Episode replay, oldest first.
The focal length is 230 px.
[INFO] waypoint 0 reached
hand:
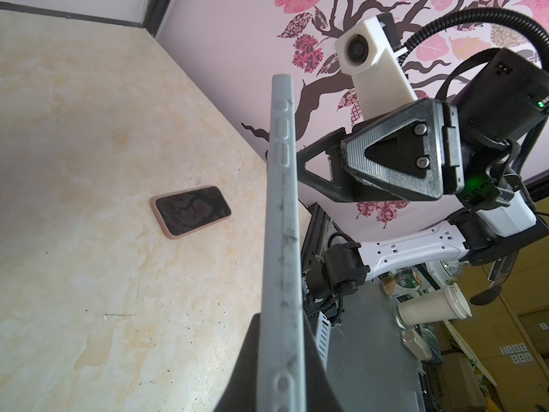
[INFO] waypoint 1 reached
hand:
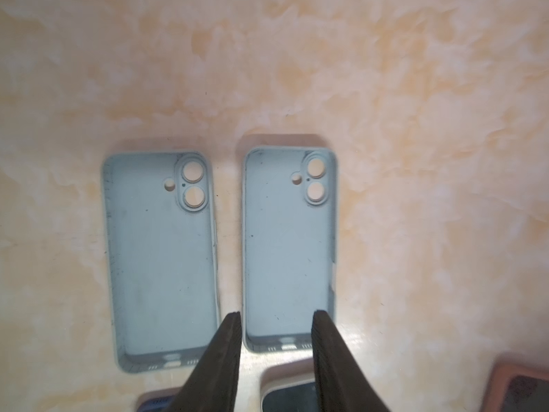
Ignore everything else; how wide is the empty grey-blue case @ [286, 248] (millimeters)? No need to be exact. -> 77
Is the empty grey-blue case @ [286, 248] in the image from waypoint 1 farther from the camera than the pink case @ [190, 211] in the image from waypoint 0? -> no
